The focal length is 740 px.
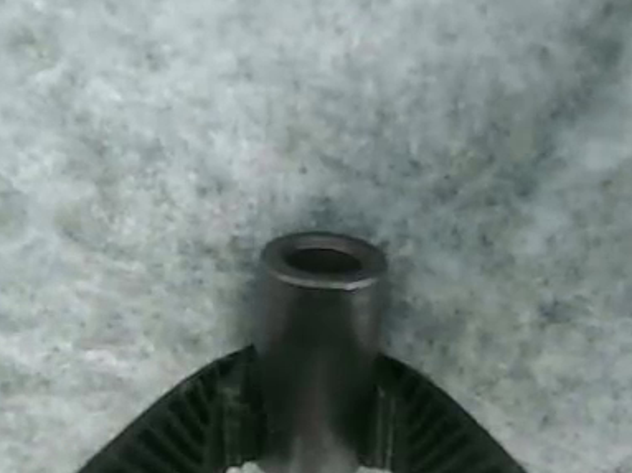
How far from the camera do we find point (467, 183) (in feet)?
0.353

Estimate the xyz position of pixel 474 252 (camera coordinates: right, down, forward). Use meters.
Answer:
(0.024, 0.002, 0.111)

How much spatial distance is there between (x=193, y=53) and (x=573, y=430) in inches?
3.33

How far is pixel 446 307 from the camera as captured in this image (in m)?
0.115

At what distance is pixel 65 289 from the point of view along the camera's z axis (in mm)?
119

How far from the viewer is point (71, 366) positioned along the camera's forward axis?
12.4 cm

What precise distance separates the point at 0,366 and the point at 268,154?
0.188 feet

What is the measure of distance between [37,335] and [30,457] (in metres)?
0.024

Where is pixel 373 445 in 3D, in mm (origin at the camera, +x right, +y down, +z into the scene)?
(9, 32, 112)

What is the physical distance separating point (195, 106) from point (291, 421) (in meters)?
0.047

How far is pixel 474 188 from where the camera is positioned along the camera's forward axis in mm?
108

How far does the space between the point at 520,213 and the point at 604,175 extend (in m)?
0.013

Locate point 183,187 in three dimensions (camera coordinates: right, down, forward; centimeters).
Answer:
(-1.9, -0.7, 11.1)

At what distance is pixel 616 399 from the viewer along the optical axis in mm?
118

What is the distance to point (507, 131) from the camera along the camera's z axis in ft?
0.342

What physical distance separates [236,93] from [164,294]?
34 mm

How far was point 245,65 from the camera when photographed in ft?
0.342

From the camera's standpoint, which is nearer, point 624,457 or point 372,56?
point 372,56

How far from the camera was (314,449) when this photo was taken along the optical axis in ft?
0.360
